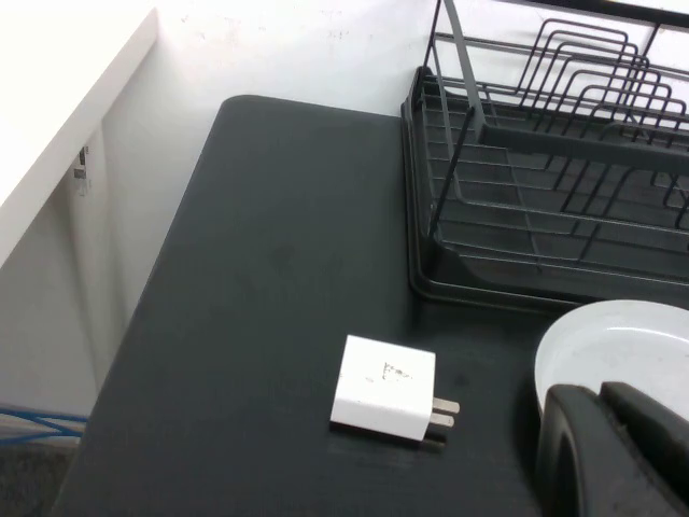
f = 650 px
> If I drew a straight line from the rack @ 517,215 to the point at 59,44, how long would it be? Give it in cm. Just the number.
45.3
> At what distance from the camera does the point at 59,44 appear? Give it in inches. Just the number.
24.5
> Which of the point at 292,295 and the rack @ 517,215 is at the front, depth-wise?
point at 292,295
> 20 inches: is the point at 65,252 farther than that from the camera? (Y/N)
Y
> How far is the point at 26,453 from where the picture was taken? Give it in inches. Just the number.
46.5
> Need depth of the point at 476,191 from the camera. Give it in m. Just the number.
0.580
